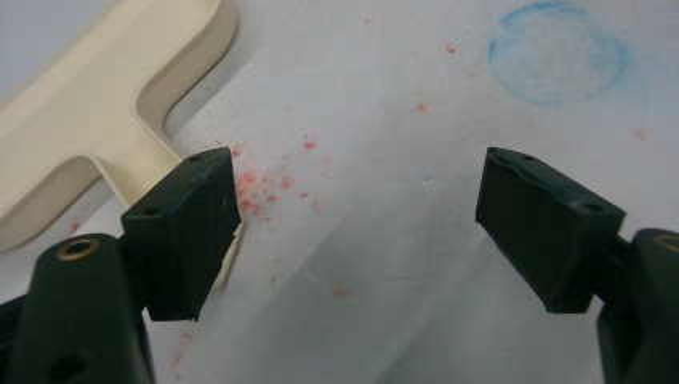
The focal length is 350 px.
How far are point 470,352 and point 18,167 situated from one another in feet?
0.727

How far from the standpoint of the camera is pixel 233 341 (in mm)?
118

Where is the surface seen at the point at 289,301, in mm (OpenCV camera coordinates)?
(-17, 37, 119)

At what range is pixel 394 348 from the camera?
0.106 m

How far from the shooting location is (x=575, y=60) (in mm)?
126

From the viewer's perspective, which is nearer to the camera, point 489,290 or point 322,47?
point 489,290

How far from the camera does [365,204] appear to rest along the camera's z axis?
125 millimetres

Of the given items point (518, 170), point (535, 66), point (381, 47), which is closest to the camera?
point (518, 170)

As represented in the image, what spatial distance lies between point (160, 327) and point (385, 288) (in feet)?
0.271

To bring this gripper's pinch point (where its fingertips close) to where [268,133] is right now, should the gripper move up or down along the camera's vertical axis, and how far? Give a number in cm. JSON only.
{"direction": "up", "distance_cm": 2.0}

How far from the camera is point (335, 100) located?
5.69 inches

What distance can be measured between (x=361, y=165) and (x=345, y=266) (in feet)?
0.124

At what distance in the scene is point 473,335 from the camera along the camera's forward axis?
0.103 m

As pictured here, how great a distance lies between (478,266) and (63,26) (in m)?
0.271

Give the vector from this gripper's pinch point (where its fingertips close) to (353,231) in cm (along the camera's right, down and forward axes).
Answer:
(0.0, 1.8, 1.5)

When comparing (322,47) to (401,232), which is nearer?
(401,232)

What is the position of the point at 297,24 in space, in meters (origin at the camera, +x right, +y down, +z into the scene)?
(-0.021, -0.081, 0.166)

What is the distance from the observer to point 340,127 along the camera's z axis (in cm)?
13.9

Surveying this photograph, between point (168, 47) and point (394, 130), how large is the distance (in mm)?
131

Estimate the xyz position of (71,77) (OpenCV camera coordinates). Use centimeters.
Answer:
(-14.9, -6.4, 19.1)

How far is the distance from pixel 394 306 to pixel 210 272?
5.7 cm

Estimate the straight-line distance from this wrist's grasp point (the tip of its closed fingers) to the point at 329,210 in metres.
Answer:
0.024

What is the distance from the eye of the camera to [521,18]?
138 millimetres

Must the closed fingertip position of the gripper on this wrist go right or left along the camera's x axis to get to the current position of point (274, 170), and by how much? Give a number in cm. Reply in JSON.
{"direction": "left", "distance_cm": 3.1}

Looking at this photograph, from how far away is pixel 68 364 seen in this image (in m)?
0.049

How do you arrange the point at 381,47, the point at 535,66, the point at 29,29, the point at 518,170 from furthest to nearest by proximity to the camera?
the point at 29,29, the point at 381,47, the point at 535,66, the point at 518,170

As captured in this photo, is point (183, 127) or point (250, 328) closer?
point (250, 328)
